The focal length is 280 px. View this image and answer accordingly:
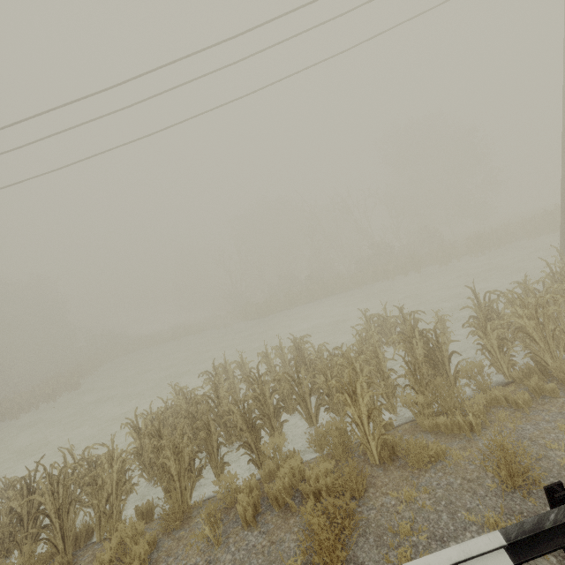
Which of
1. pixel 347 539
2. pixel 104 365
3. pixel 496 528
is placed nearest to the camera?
pixel 496 528

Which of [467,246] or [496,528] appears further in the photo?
[467,246]

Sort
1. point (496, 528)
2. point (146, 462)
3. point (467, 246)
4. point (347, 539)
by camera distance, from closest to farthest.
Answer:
point (496, 528) < point (347, 539) < point (146, 462) < point (467, 246)

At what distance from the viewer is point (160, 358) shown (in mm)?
28250

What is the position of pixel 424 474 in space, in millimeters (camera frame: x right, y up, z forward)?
(2218, -3005, 4422)

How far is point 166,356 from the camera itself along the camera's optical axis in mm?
28594

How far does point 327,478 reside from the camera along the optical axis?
189 inches

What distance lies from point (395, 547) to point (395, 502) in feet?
2.11

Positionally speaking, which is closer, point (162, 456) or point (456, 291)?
point (162, 456)

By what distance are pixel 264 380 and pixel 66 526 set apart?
15.8ft

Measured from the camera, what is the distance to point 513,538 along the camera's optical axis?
2.42 meters

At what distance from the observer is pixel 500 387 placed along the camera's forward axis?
5.81 m

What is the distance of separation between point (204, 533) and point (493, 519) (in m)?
4.24

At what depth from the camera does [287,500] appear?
455 cm

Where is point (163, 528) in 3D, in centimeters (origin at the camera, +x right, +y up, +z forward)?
(-206, -427, 491)

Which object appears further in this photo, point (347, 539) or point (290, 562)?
point (347, 539)

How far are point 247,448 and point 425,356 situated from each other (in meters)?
4.94

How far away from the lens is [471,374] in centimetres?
614

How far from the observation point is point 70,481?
554 cm

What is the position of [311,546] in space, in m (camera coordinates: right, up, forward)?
(0.40, -3.65, 3.90)
